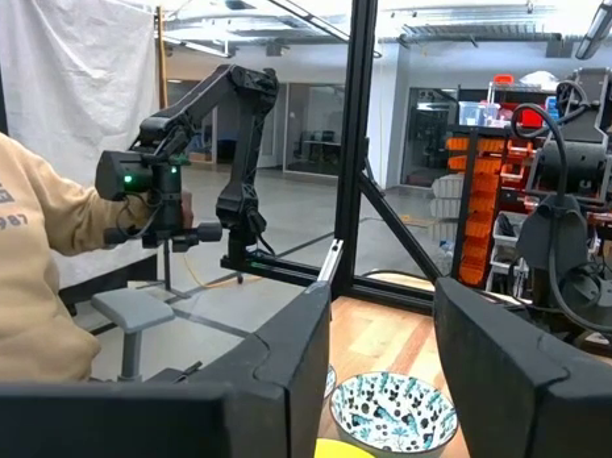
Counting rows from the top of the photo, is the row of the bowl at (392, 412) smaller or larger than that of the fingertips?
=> The row number is larger for the bowl at (392, 412).
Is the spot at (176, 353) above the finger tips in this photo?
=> No.
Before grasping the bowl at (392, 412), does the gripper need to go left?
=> no
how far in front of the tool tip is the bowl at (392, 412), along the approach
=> Roughly 0.248 metres ahead of the tips.
